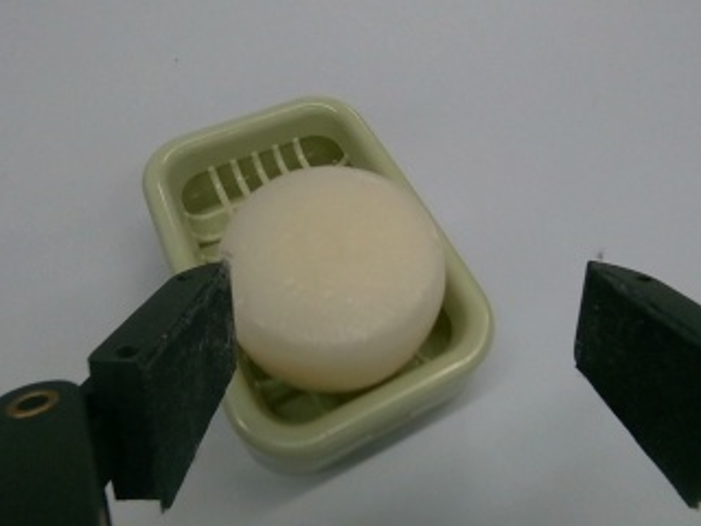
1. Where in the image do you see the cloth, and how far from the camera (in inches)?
I can't tell, because I don't see any cloth.
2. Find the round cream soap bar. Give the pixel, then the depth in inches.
(334, 272), 5.3 inches
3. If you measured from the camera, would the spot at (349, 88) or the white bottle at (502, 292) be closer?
There isn't a white bottle in this view.
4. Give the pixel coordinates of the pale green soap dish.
(450, 272)
